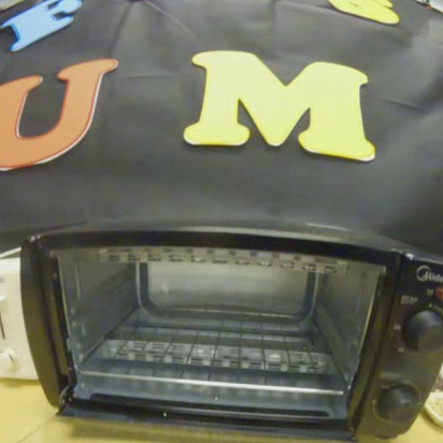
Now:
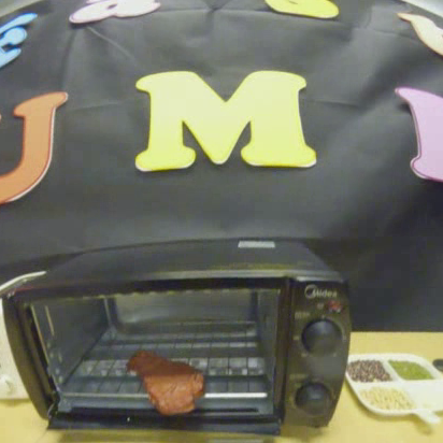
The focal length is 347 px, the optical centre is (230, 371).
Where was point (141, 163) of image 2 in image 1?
[190, 136]
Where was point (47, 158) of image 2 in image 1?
[87, 123]
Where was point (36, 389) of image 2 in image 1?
[48, 365]
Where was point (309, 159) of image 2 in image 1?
[368, 153]
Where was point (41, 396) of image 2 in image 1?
[54, 374]
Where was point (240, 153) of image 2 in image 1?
[297, 137]
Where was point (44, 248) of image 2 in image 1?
[69, 216]
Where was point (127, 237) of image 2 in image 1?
[166, 212]
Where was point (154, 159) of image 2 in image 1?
[204, 133]
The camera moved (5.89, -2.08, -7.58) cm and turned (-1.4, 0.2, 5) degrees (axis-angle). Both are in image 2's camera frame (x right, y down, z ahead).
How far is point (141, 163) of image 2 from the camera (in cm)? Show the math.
Match in image 1: (190, 136)
Lens distortion: too large to triangulate
Depth ≈ 54.0 cm
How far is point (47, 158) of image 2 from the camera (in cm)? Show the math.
Match in image 1: (87, 123)
Lens distortion: too large to triangulate
Depth ≈ 49.7 cm
